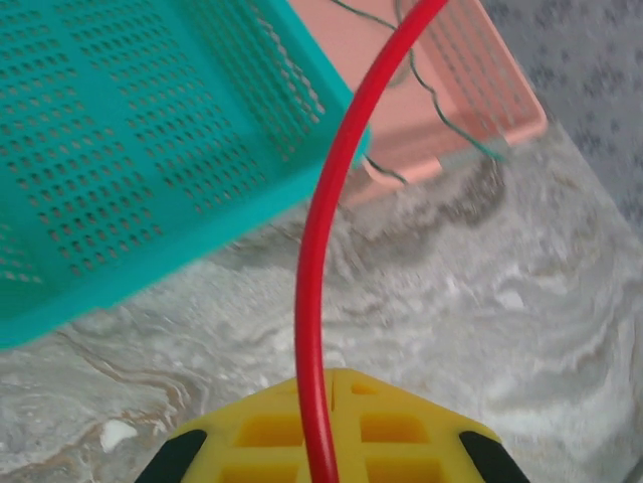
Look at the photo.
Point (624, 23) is 3 inches above the table.
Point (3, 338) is 4 inches above the table.
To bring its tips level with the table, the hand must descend 9 inches.
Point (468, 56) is 2 inches above the table.
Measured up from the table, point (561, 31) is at 1 inch.
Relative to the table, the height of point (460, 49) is 2 inches.
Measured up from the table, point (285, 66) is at 3 inches.
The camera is 13 inches above the table.
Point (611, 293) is 0 inches above the table.
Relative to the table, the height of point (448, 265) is 0 inches.
